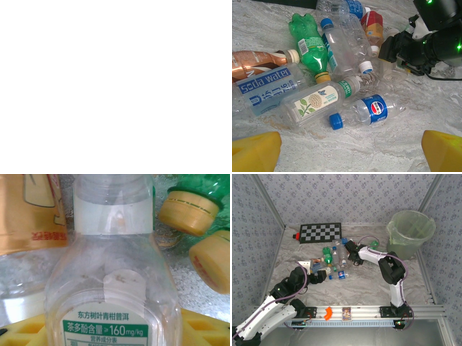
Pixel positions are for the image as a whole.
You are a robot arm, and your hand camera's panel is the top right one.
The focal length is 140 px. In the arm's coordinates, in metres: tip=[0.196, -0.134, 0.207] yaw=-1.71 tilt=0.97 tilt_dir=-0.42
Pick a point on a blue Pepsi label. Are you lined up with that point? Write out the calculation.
Blue Pepsi label: pixel (373, 111)
Going straight down, the gripper lands at: (310, 151)
Offset right in the image ≈ 0.105 m
Offset up in the image ≈ 0.071 m
Image right, in the arm's axes = (cos(yaw), sin(yaw)) = (cos(-1.71), sin(-1.71)) = (-0.139, -0.990)
Image up, in the arm's axes = (-sin(yaw), cos(yaw)) = (0.990, -0.139)
Move = offset right × image right + offset up × image up = 0.105 × (-0.139, -0.990) + 0.071 × (0.990, -0.139) = (0.056, -0.114) m
Target = tip + move = (0.196, -0.134) + (0.056, -0.114) = (0.252, -0.248) m
Distance to move = √(0.056² + (-0.114)²) = 0.127 m
Lined up (within 0.02 m)? 0.127 ≥ 0.02, so no
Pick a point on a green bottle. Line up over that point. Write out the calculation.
Green bottle: pixel (311, 46)
Going straight down, the gripper lands at: (310, 151)
Offset right in the image ≈ -0.030 m
Offset up in the image ≈ 0.187 m
Image right, in the arm's axes = (cos(yaw), sin(yaw)) = (cos(-1.71), sin(-1.71)) = (-0.139, -0.990)
Image up, in the arm's axes = (-sin(yaw), cos(yaw)) = (0.990, -0.139)
Move = offset right × image right + offset up × image up = -0.030 × (-0.139, -0.990) + 0.187 × (0.990, -0.139) = (0.189, 0.004) m
Target = tip + move = (0.196, -0.134) + (0.189, 0.004) = (0.385, -0.130) m
Distance to move = √(0.189² + 0.004²) = 0.189 m
Already lined up (within 0.02 m)? 0.189 ≥ 0.02, so no
